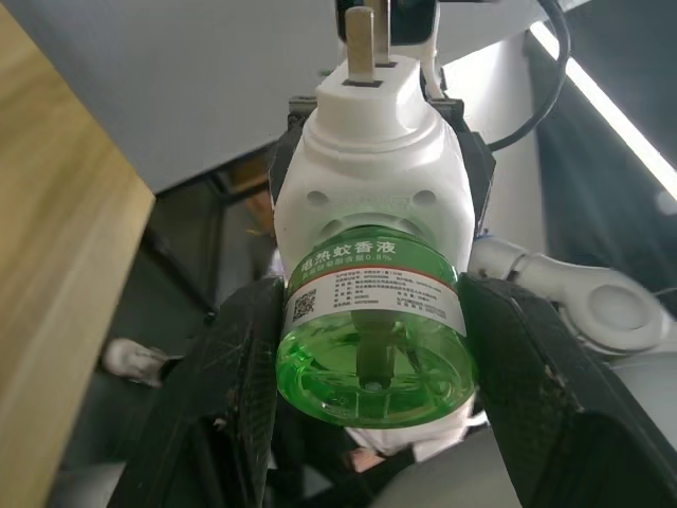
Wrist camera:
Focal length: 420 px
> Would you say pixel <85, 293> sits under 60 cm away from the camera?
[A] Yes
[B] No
[A] Yes
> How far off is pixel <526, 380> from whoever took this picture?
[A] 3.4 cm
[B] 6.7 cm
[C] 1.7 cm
[B] 6.7 cm
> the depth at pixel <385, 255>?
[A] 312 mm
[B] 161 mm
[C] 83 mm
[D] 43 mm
[C] 83 mm
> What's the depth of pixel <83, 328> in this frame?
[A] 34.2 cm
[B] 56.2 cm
[A] 34.2 cm
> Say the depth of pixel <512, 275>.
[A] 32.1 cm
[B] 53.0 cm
[A] 32.1 cm
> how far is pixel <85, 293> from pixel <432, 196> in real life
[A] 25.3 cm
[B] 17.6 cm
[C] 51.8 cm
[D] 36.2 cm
[D] 36.2 cm
